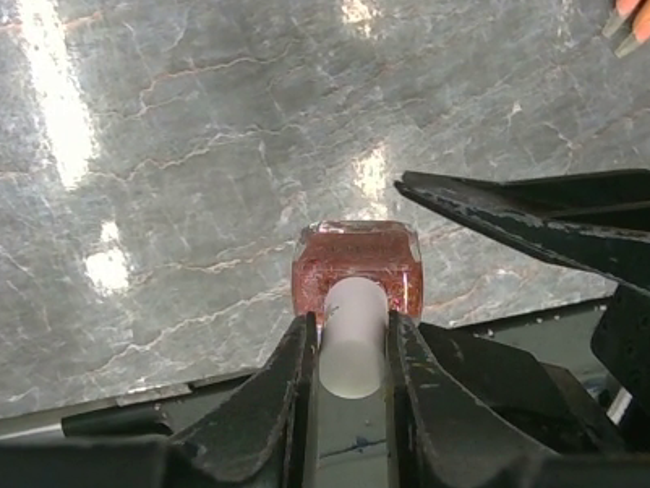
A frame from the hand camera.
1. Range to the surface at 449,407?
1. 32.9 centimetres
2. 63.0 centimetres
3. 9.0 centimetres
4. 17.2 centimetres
3. 9.0 centimetres
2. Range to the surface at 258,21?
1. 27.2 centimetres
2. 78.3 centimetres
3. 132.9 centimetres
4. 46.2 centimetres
1. 27.2 centimetres
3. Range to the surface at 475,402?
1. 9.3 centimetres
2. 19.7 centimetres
1. 9.3 centimetres
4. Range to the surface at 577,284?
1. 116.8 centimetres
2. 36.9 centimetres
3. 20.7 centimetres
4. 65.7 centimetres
2. 36.9 centimetres
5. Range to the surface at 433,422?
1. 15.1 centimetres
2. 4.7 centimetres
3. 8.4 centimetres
3. 8.4 centimetres
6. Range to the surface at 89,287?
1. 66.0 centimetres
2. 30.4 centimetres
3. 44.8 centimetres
2. 30.4 centimetres
